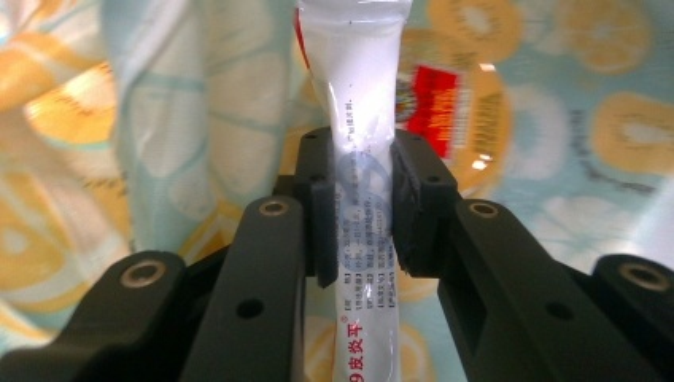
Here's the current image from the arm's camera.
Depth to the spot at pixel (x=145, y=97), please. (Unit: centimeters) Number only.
12.5

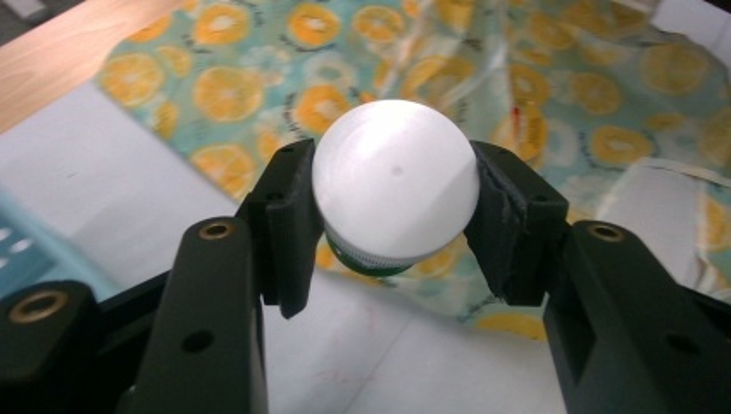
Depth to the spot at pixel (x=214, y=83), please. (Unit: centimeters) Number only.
28.9

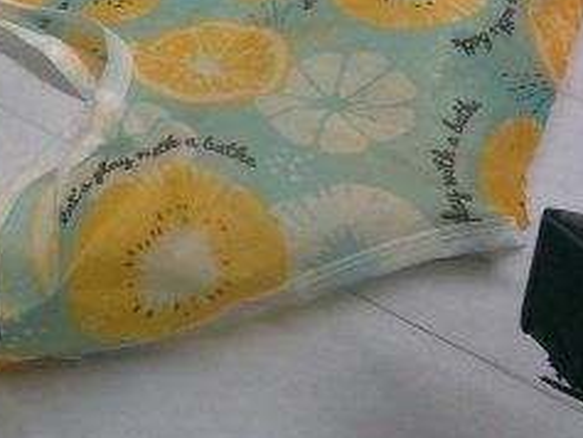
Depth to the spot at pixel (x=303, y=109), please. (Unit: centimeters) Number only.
14.7

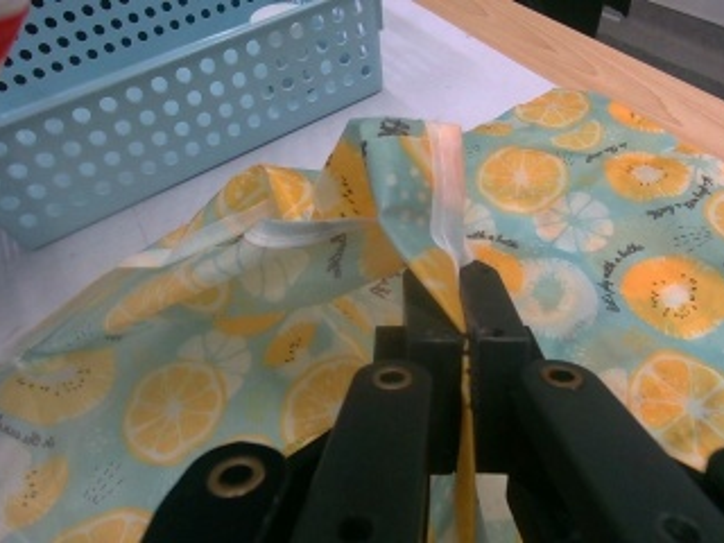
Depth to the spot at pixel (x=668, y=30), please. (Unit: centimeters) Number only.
146.0

